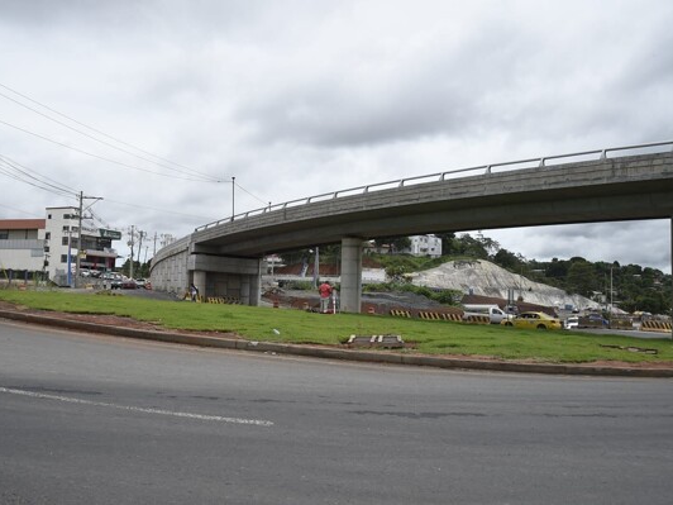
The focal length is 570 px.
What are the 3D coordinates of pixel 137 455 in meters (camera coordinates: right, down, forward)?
(-1.78, 1.81, 5.07)

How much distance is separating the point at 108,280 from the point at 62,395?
218 feet

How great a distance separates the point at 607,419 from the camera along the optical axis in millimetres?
7571

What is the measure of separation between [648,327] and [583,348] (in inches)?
1797

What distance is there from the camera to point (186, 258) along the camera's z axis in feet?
183

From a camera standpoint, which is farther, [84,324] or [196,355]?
[84,324]

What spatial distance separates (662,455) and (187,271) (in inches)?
2079

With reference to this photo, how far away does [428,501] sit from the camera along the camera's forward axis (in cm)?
431

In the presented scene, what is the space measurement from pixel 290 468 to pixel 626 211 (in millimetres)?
26921

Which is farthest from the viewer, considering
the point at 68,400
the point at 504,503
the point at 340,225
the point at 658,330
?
the point at 658,330

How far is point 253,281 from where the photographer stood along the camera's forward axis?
5940 cm

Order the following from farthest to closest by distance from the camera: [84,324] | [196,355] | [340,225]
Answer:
1. [340,225]
2. [84,324]
3. [196,355]

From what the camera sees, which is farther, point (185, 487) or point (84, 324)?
point (84, 324)

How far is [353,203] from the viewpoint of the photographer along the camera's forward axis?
3472 centimetres

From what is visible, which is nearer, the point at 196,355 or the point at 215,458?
the point at 215,458

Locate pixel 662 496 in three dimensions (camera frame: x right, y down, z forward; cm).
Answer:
(265, 199, 463)

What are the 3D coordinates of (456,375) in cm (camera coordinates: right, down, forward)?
(243, 249, 1153)

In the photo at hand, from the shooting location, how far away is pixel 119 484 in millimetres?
4394

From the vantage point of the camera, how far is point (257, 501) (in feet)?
13.7

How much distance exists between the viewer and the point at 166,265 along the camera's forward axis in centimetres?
6766

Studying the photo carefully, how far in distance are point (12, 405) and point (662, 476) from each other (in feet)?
22.6

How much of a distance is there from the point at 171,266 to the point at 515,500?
206ft

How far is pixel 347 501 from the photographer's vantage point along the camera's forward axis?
13.9ft
